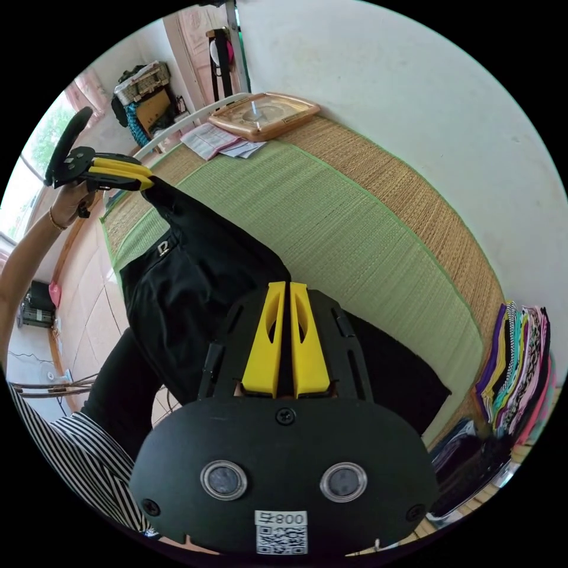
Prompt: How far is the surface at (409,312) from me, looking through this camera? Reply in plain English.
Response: The surface at (409,312) lies at roughly 41.7 cm from the camera.

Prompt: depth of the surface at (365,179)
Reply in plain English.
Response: The camera sees the surface at (365,179) at a depth of 49.6 cm.

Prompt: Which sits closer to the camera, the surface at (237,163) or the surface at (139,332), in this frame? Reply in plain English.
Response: Comparing how far the surface at (237,163) and the surface at (139,332) are from the camera, the nearer is the surface at (139,332).

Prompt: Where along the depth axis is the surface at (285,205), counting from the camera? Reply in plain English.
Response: Looking through the camera, the surface at (285,205) is about 49.3 cm away.

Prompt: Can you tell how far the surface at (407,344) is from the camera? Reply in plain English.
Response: From where the picture was taken, the surface at (407,344) is about 40.2 cm away.

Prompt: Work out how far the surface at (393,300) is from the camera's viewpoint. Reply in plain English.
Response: From the viewpoint of this photo, the surface at (393,300) is 42.6 cm away.

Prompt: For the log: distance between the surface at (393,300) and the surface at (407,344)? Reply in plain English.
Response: The estimated distance from the surface at (407,344) to the surface at (393,300) is 14.2 cm.

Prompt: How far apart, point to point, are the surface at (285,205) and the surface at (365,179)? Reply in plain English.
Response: The surface at (285,205) and the surface at (365,179) are 32.4 cm apart.

